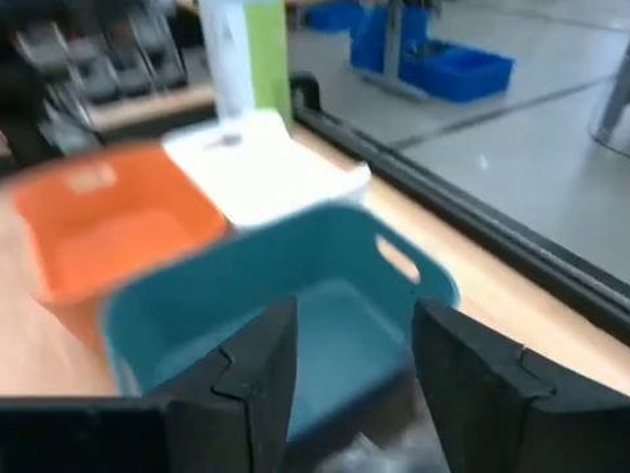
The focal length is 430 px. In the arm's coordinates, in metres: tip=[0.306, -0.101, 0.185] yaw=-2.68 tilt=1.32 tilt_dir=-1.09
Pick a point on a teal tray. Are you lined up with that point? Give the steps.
Teal tray: at (311, 256)
Going straight down, the gripper lands: below the image
Offset right in the image ~ -0.022 m
Offset up in the image ~ 0.204 m
Image right, in the arm's axes = (cos(yaw), sin(yaw)) = (cos(-2.68), sin(-2.68)) = (-0.895, -0.445)
Image up, in the arm's axes = (-sin(yaw), cos(yaw)) = (0.445, -0.895)
Move = offset right * image right + offset up * image up = -0.022 * (-0.895, -0.445) + 0.204 * (0.445, -0.895) = (0.110, -0.173) m
New position = tip + move = (0.306, -0.101) + (0.110, -0.173) = (0.416, -0.274) m
Distance to move = sqrt(0.110**2 + (-0.173)**2) = 0.205 m
Lined up (within 0.02 m)? 0.205 >= 0.02, so no
